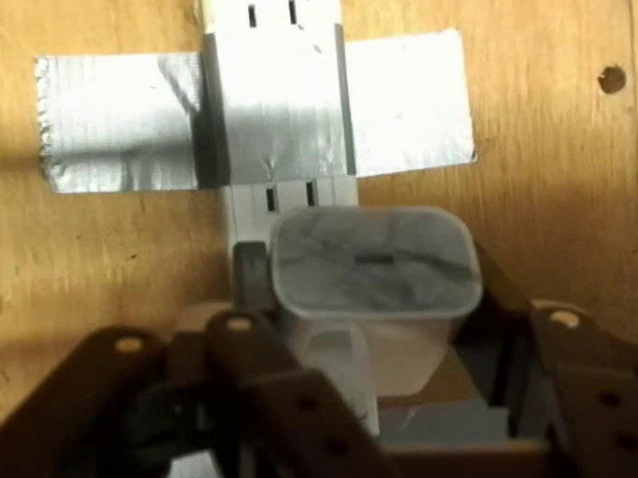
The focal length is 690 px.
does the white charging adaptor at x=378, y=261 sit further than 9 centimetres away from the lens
Yes

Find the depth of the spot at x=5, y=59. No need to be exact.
~24 centimetres

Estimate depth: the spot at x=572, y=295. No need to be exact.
~27 centimetres

